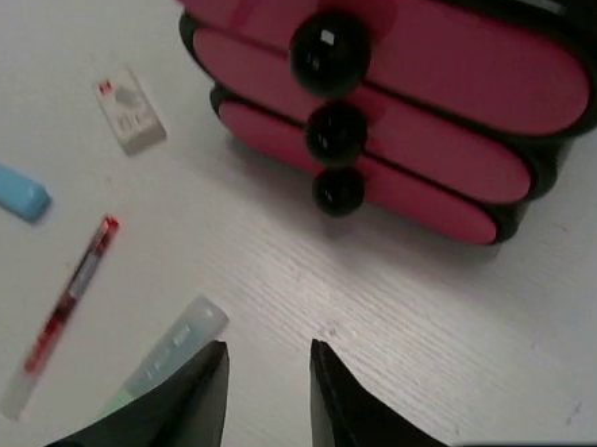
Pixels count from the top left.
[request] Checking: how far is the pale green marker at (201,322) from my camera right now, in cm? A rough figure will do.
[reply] The pale green marker at (201,322) sits about 33 cm away.
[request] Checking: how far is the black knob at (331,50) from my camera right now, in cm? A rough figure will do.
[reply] The black knob at (331,50) sits about 19 cm away.
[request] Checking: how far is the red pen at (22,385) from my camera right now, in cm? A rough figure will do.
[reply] The red pen at (22,385) sits about 34 cm away.
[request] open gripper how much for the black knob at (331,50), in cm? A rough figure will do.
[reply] Approximately 3 cm.
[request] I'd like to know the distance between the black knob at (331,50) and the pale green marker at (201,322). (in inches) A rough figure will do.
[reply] Close to 7 in.
